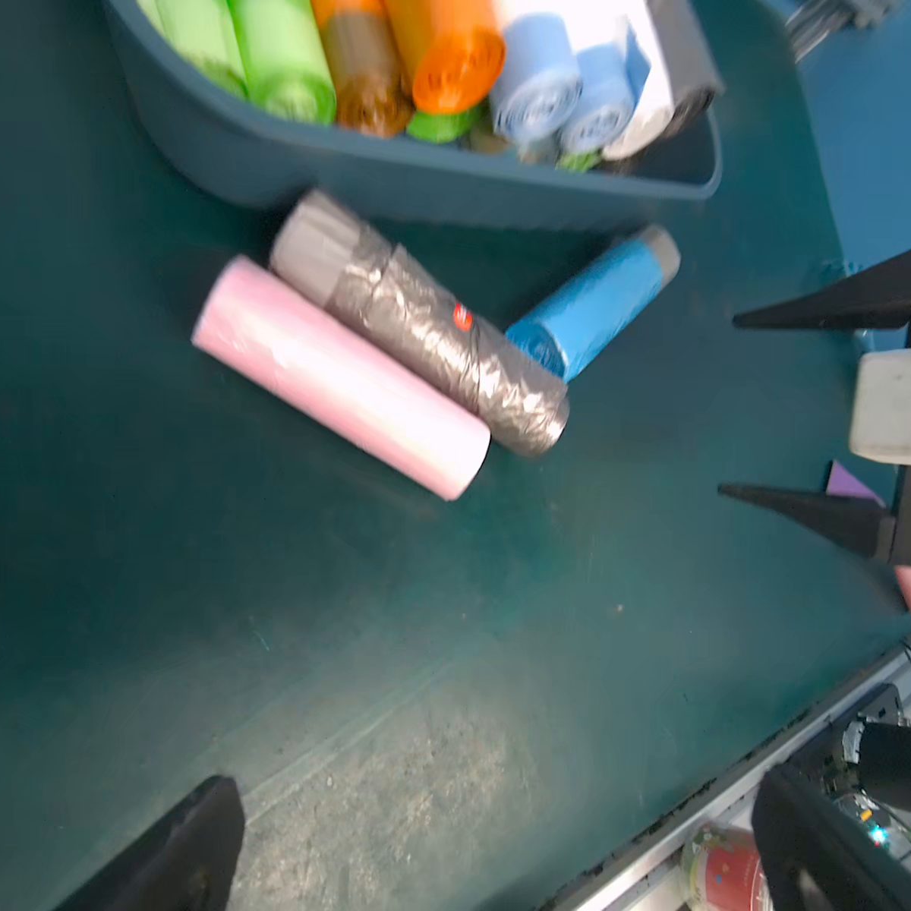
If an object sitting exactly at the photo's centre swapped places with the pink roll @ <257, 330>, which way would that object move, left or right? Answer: left
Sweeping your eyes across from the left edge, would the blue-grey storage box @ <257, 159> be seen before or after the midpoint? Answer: before
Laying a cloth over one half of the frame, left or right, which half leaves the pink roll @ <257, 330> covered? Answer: left
